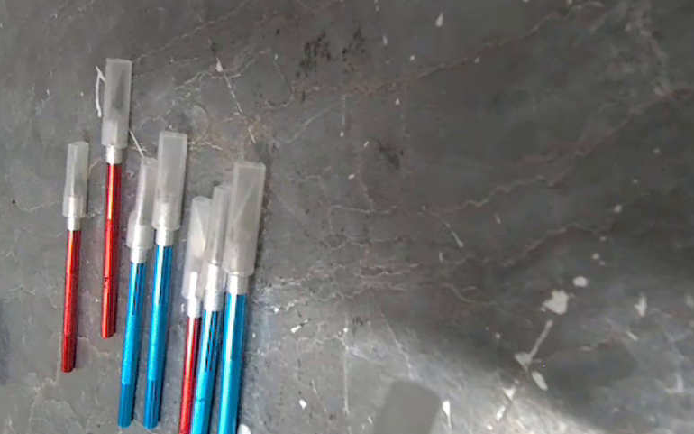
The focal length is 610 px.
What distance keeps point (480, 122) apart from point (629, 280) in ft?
0.169

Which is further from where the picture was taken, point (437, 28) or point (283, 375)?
point (283, 375)

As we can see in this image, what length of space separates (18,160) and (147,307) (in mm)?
199

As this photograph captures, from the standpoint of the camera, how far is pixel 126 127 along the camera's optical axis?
0.297 m

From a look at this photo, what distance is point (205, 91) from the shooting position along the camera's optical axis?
0.251 metres

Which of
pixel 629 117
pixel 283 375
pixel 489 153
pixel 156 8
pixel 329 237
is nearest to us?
pixel 629 117

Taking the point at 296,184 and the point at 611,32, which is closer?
the point at 611,32

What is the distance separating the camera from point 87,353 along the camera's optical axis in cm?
36.7

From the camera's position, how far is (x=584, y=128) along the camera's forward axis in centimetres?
14.1

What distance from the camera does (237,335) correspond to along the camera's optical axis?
0.241 metres

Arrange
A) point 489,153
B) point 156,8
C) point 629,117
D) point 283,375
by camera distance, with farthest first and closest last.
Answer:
point 156,8, point 283,375, point 489,153, point 629,117

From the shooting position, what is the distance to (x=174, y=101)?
0.268 m

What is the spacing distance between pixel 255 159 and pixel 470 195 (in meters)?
0.097

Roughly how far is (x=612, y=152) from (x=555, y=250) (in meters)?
0.026

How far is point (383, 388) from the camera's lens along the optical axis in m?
0.194

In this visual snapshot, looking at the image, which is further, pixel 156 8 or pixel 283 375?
pixel 156 8

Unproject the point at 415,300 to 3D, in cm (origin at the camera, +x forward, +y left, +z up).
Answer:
(18.2, -2.0, -2.3)

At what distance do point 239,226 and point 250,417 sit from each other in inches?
3.04

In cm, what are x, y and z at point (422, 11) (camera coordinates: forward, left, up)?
(16.9, -2.1, 5.4)

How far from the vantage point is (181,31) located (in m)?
0.260

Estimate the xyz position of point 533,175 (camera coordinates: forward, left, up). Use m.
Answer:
(0.151, -0.046, 0.010)

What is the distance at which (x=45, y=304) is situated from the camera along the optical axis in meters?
0.412
